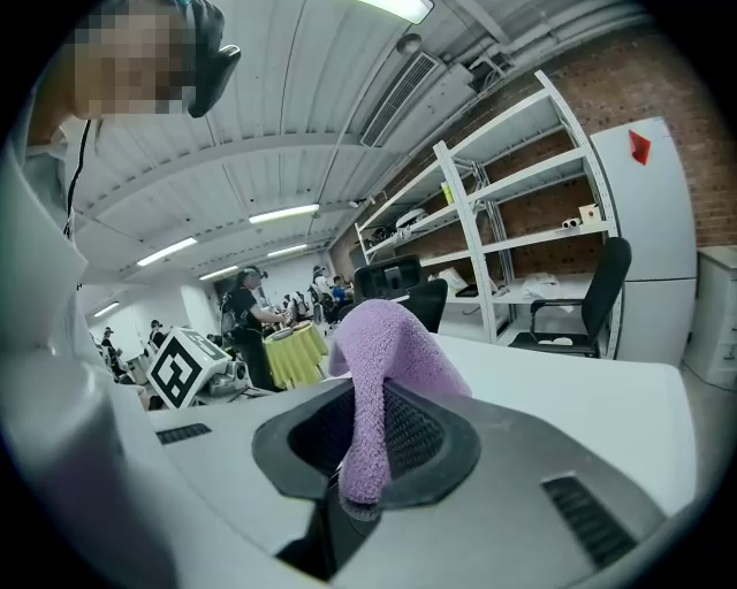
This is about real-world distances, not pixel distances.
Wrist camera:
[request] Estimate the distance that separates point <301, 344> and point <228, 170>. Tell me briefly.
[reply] Somewhere around 2.47 metres.
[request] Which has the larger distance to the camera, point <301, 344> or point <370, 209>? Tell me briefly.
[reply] It's point <370, 209>.
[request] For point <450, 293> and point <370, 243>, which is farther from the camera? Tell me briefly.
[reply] Point <370, 243> is the more distant one.
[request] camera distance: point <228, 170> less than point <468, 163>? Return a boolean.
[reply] False
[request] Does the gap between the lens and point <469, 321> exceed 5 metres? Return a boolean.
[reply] False
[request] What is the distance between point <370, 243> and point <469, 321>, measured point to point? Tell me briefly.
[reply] Somewhere around 2.02 metres.
